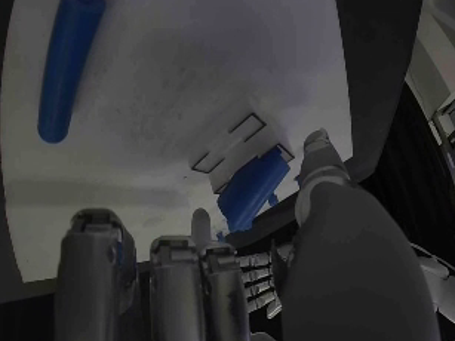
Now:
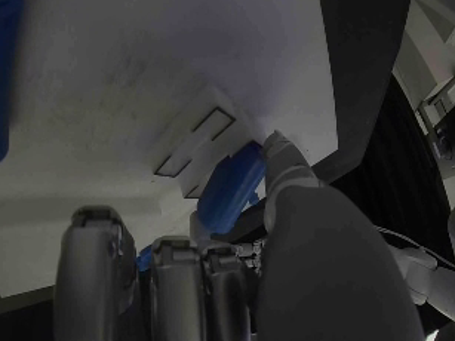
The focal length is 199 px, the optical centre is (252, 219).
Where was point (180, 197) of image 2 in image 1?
[209, 193]
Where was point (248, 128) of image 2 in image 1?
[275, 132]
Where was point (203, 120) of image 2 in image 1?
[240, 123]
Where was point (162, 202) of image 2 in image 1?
[191, 196]
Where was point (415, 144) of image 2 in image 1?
[429, 154]
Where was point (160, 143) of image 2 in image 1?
[199, 141]
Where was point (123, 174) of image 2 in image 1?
[162, 167]
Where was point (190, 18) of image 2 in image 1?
[236, 38]
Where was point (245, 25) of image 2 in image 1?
[278, 46]
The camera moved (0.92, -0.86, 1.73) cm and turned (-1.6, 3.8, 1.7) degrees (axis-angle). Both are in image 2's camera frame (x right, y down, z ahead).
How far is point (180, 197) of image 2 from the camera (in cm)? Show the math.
In image 1: (209, 193)
Lens distortion: too large to triangulate
Depth ≈ 19.8 cm
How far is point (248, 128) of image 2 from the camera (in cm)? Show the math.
In image 1: (275, 132)
Lens distortion: too large to triangulate
Depth ≈ 12.0 cm
